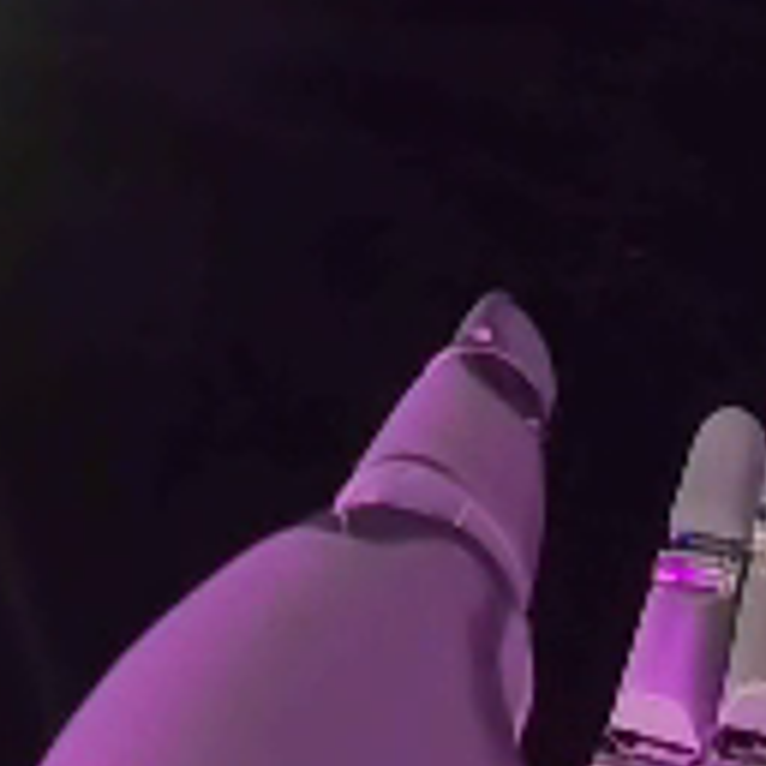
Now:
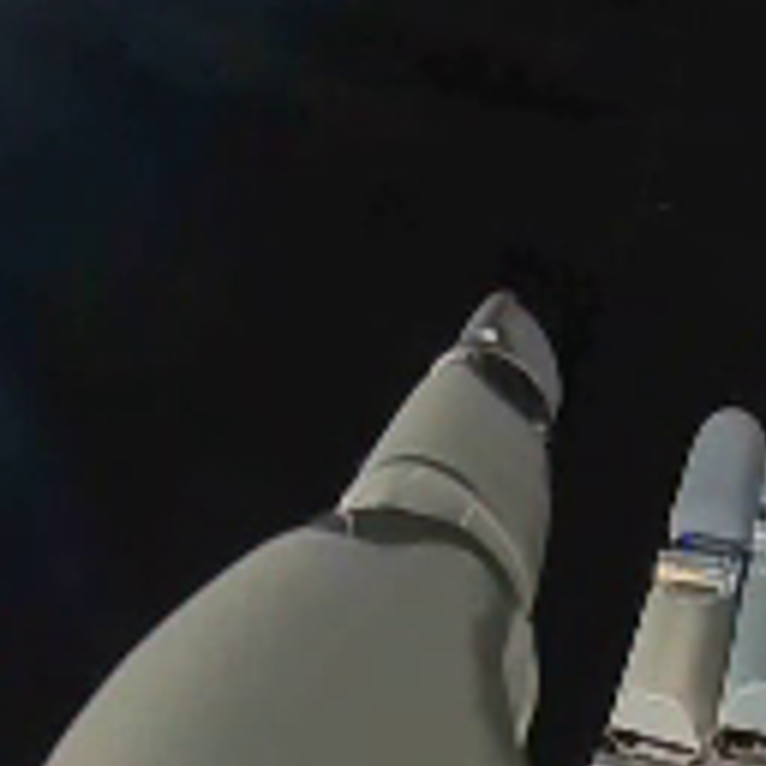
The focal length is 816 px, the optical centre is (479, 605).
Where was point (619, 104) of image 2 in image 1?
[589, 158]
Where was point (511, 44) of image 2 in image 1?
[483, 97]
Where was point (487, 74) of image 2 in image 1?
[459, 127]
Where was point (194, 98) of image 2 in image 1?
[169, 144]
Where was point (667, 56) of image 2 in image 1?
[637, 111]
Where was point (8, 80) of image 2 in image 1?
out of view
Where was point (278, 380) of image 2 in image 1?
[247, 429]
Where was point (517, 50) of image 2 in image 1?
[489, 103]
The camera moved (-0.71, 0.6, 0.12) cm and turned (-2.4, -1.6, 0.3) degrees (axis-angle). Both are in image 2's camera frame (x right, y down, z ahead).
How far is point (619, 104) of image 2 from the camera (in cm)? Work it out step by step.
In image 1: (589, 158)
Lens distortion: too large to triangulate
Depth ≈ 55.5 cm
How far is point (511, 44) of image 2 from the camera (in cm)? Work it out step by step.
In image 1: (483, 97)
Lens distortion: too large to triangulate
Depth ≈ 59.3 cm
